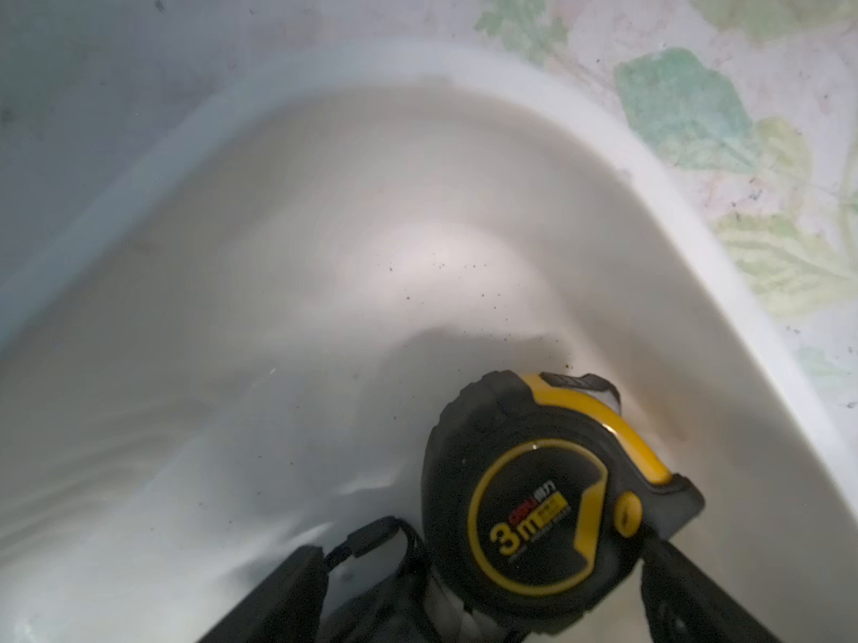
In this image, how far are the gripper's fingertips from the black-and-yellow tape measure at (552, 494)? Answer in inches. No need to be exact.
The gap is 1 in.
